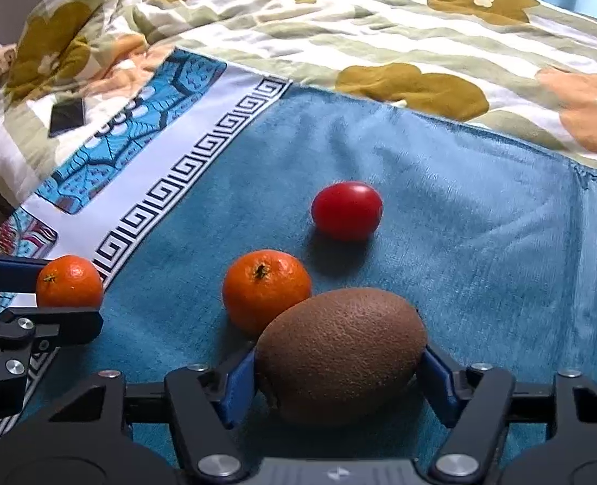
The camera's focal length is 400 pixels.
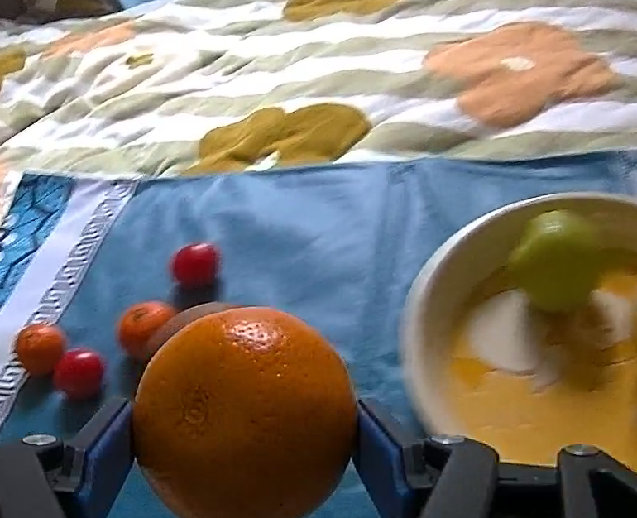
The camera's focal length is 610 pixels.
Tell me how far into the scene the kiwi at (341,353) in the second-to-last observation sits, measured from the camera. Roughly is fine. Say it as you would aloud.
Twelve centimetres
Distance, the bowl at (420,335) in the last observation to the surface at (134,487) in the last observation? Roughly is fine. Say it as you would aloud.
Seventeen centimetres
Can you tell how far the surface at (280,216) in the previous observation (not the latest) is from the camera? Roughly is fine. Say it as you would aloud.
Twenty-two centimetres
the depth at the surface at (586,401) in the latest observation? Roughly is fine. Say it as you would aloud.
Twenty-nine centimetres
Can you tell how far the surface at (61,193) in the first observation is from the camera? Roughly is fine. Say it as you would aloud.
Twenty-six centimetres
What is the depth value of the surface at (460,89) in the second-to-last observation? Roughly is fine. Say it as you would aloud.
Fifty-eight centimetres
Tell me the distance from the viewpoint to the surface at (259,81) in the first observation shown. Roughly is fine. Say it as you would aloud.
Thirty-one centimetres
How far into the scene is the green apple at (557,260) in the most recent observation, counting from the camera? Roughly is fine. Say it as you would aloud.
Thirty-one centimetres
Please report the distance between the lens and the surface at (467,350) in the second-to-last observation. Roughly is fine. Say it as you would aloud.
Sixteen centimetres
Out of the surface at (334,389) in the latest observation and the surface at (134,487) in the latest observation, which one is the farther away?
The surface at (134,487) in the latest observation
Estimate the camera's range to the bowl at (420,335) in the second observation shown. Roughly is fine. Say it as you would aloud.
Thirty-one centimetres
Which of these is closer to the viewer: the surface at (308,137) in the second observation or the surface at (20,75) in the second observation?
The surface at (308,137) in the second observation
